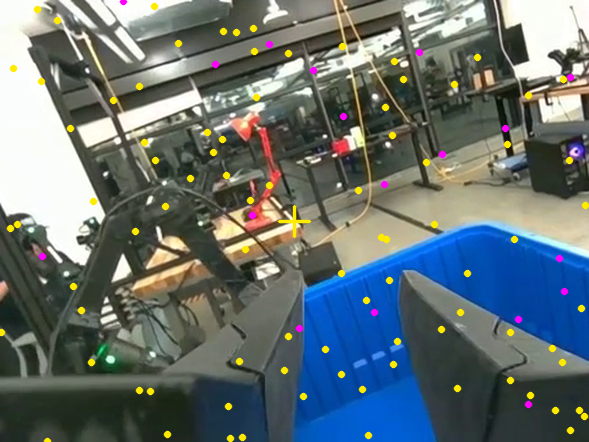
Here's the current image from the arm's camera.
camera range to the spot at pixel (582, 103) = 3.29 meters
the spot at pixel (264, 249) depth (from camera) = 1.78 meters
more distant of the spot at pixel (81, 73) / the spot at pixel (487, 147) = the spot at pixel (487, 147)
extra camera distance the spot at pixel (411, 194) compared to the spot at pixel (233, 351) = 4.91 meters
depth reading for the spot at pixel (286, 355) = 0.07 meters
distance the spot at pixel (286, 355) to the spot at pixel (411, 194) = 5.13 meters
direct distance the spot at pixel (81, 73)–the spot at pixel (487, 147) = 4.77 meters
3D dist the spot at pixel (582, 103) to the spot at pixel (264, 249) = 3.25 meters
